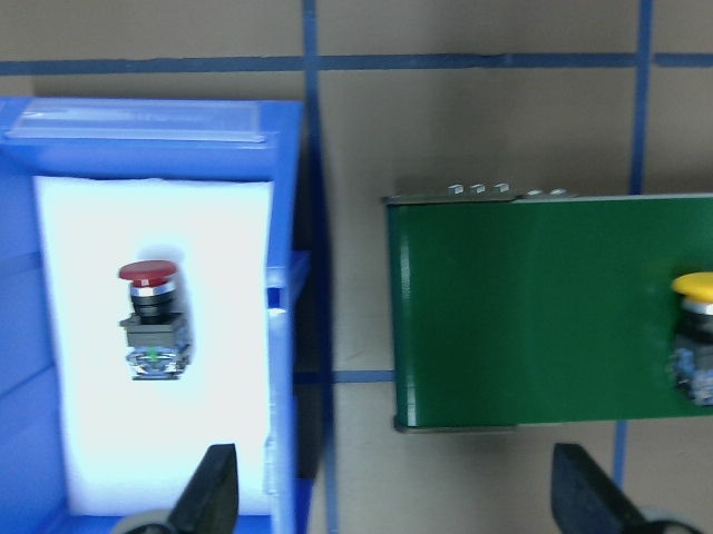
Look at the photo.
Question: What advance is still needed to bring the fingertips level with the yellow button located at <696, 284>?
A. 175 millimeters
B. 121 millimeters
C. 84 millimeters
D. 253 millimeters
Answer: A

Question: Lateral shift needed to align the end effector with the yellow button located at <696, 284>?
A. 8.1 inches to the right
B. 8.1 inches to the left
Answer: A

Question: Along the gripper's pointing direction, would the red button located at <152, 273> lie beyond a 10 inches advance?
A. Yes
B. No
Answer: B

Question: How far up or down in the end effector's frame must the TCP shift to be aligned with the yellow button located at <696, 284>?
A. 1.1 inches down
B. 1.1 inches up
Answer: B

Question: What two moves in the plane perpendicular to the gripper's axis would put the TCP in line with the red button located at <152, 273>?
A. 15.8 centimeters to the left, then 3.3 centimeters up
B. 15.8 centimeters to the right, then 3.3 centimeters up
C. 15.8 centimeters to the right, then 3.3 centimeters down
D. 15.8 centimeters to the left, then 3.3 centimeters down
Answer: A

